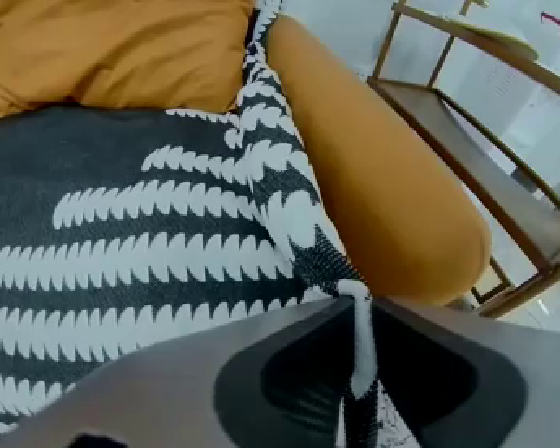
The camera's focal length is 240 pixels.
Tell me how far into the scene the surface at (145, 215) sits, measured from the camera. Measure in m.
0.25 m

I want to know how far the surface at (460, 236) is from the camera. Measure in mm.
128 mm

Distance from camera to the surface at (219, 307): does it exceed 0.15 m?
yes

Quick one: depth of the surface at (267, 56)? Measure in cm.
40 cm

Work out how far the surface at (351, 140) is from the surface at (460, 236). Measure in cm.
12 cm

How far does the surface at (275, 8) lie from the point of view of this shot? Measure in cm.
40 cm

